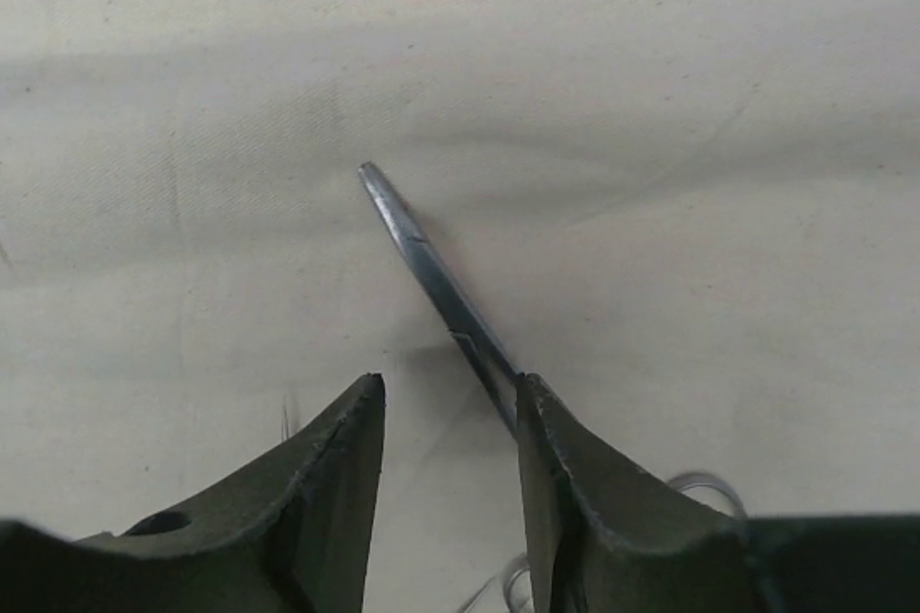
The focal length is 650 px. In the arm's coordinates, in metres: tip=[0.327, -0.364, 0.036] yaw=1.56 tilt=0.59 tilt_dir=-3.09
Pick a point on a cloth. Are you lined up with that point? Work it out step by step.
Cloth: at (685, 112)
Going straight down, the gripper lands at: (456, 360)
Error right in the picture ≈ 0.051 m
Error up in the picture ≈ 0.061 m
Picture right, in the arm's axes = (cos(yaw), sin(yaw)) = (cos(1.56), sin(1.56)) = (0.011, 1.000)
Picture up, in the arm's axes = (-sin(yaw), cos(yaw)) = (-1.000, 0.011)
Move = error right × picture right + error up × picture up = 0.051 × (0.011, 1.000) + 0.061 × (-1.000, 0.011) = (-0.060, 0.052) m
New position = tip + move = (0.327, -0.364) + (-0.060, 0.052) = (0.267, -0.312) m
Length of the move = √((-0.060)² + 0.052²) = 0.079 m
Lined up (within 0.02 m)? 0.079 ≥ 0.02, so no
